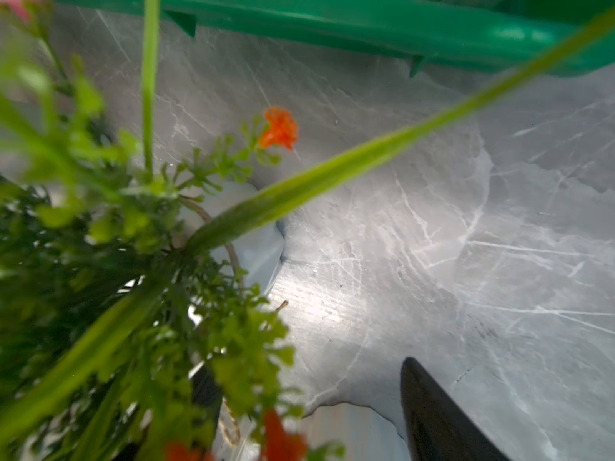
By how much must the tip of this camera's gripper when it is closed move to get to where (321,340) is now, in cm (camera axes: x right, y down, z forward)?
(0.9, 2.7, 9.8)

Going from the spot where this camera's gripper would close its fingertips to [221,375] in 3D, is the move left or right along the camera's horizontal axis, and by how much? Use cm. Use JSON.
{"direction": "left", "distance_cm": 2.2}

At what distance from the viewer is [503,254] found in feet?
0.525

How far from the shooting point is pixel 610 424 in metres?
0.174

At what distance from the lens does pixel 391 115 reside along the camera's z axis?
15.2cm

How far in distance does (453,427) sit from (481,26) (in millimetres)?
114

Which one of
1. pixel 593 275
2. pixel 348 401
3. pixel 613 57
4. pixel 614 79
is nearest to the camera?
pixel 613 57

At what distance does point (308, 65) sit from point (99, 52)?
0.142 metres

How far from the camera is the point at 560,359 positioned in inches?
6.65

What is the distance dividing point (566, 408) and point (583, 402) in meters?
0.011

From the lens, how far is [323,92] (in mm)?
156

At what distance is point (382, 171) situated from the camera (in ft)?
0.526

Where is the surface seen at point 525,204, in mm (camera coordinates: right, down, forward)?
(130, -15, 152)

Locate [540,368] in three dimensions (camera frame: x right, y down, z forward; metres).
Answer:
(0.157, 0.086, 0.172)

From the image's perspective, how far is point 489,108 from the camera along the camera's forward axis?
0.472 feet

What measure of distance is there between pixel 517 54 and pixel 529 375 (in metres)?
0.190

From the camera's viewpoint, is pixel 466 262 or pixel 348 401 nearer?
pixel 466 262

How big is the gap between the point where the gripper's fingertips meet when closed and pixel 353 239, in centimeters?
9.3

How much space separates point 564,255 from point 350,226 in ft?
0.426

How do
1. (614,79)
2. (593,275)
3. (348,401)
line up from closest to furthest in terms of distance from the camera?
(614,79) → (593,275) → (348,401)

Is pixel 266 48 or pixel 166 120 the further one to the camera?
pixel 166 120

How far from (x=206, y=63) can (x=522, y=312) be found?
25.2 centimetres

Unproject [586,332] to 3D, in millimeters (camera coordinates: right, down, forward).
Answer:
(178, 60, 163)

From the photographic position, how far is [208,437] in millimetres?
71

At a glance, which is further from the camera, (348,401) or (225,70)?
(348,401)

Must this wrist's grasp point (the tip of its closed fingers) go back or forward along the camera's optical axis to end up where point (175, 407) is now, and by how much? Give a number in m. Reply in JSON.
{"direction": "back", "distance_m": 0.036}

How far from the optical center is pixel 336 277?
18.1 centimetres
